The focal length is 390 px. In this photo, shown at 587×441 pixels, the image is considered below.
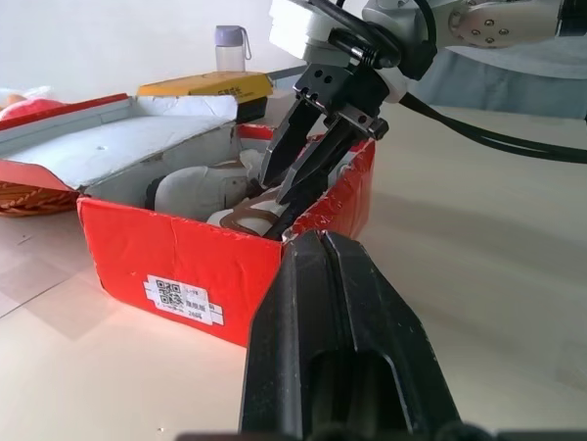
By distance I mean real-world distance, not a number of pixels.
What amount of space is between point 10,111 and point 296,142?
0.947ft

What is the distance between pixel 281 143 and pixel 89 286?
0.557ft

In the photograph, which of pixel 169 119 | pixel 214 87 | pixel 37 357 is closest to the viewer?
pixel 37 357

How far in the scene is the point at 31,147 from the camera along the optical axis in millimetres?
338

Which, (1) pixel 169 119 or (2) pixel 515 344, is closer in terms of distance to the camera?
(2) pixel 515 344

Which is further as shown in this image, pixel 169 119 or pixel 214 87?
pixel 214 87

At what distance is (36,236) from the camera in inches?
12.65

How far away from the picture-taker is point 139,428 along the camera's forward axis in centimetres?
17.5

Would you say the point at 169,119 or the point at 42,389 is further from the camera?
the point at 169,119

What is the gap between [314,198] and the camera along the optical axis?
0.871ft

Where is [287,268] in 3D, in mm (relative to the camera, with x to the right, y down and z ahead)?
(-1, 9, 75)

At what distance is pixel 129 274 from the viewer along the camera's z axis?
23.1 cm

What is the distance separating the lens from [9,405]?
0.184m

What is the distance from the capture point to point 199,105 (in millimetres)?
383

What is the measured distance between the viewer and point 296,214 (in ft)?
0.838

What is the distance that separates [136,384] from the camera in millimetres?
196

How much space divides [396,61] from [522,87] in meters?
0.651

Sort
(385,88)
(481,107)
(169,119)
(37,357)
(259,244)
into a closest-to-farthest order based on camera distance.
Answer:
(259,244)
(37,357)
(385,88)
(169,119)
(481,107)

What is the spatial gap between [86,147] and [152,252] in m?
0.157

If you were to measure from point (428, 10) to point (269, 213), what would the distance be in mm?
165

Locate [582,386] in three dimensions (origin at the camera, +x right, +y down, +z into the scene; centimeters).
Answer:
(15.5, 8.9, 20.2)

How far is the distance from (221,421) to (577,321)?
0.750 feet

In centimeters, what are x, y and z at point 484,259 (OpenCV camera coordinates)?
(15.2, 3.1, 30.3)
